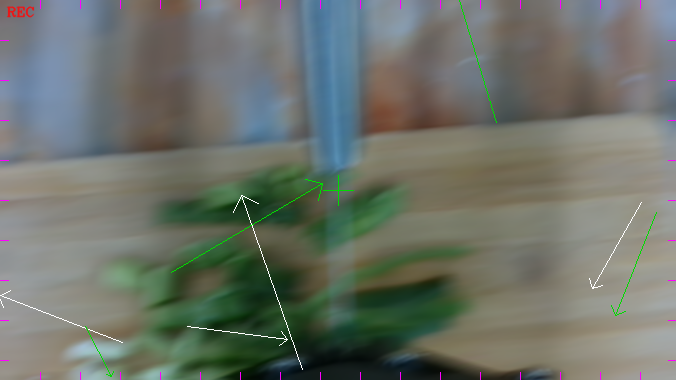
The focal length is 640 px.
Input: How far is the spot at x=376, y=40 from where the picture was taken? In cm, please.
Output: 32.3 centimetres.
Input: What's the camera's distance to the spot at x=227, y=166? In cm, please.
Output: 30.7 centimetres.
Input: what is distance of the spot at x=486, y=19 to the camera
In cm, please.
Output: 32.1 centimetres.
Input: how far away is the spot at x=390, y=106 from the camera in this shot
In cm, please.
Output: 32.2 centimetres.
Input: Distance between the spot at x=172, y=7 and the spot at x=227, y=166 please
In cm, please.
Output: 8.8 centimetres.
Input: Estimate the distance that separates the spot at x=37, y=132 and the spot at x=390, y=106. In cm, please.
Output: 17.7 centimetres.
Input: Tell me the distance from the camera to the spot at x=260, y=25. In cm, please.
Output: 32.4 centimetres.
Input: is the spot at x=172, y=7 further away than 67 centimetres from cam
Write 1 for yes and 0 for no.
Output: 0
